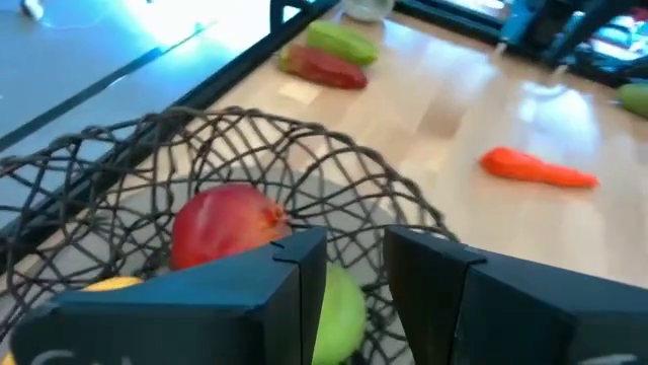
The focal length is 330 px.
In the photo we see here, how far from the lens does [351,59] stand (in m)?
0.507

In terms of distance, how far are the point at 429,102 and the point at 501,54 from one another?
25.7 centimetres

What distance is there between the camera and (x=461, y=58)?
1.927ft

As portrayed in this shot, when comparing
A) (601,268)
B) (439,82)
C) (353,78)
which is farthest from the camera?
(439,82)

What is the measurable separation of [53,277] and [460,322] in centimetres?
29.9

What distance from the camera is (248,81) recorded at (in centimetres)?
46.0

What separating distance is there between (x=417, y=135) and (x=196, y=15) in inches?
88.59

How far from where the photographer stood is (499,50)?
2.014 ft

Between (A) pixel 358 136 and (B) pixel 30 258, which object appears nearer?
(B) pixel 30 258

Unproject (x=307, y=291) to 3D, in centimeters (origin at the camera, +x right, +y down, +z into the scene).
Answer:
(-0.4, 2.3, 7.2)

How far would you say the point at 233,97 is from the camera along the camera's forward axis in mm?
433

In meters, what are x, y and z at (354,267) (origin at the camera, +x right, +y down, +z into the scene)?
(0.026, 0.074, 0.294)

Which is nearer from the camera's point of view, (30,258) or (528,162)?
(30,258)

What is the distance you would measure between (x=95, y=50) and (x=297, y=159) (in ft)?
6.418

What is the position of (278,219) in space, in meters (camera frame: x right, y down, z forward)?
(-0.035, 0.026, 0.242)

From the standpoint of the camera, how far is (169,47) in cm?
188.1

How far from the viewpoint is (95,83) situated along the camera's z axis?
1581mm

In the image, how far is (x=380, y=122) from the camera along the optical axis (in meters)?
0.444

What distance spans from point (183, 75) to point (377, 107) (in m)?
1.638

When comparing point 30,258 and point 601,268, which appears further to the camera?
point 601,268

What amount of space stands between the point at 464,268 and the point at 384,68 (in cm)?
51.3

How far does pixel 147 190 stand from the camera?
30.1cm

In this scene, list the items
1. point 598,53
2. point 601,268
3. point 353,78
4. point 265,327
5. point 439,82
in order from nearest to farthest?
point 265,327 → point 601,268 → point 353,78 → point 439,82 → point 598,53
